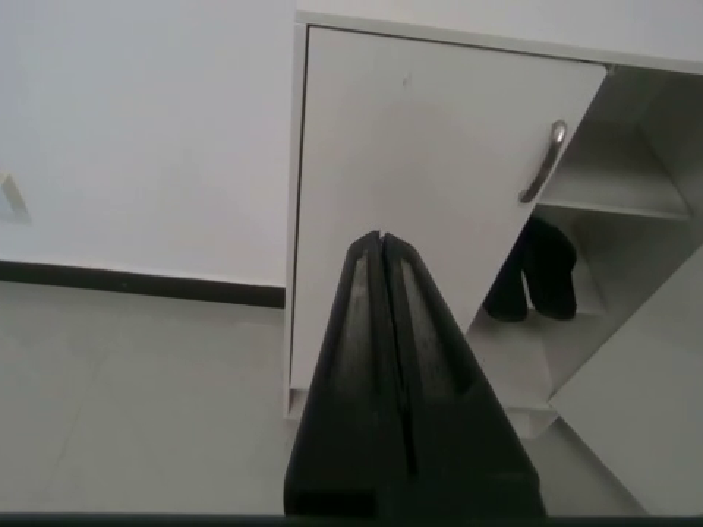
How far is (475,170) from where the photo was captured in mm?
391

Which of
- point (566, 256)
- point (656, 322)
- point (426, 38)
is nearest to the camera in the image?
point (426, 38)

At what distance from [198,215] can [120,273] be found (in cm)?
22.0

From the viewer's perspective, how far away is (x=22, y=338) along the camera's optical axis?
81.9cm

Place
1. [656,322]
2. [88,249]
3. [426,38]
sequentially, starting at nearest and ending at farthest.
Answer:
[426,38], [656,322], [88,249]

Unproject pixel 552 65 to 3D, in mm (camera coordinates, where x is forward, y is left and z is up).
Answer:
(327, -135, 133)

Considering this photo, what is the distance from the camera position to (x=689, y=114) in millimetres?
533

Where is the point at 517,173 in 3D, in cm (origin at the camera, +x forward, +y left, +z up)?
(39.4, -13.4, 7.3)

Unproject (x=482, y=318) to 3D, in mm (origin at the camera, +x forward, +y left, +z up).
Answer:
(826, -222, -93)

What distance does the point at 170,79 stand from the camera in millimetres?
595

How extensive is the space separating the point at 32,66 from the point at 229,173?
0.267 meters

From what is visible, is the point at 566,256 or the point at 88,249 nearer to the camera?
the point at 566,256

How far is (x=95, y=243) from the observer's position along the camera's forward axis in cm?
81.3

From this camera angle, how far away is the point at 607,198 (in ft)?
1.640

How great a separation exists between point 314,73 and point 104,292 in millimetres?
741

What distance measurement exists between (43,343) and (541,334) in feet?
2.790

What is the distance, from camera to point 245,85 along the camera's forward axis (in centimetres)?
59.7

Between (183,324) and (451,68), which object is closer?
(451,68)

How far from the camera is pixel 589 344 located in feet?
2.189

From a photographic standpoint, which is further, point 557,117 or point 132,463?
point 132,463

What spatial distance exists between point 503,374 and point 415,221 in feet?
1.436

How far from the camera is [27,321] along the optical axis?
83.9cm

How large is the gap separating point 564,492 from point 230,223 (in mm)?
697
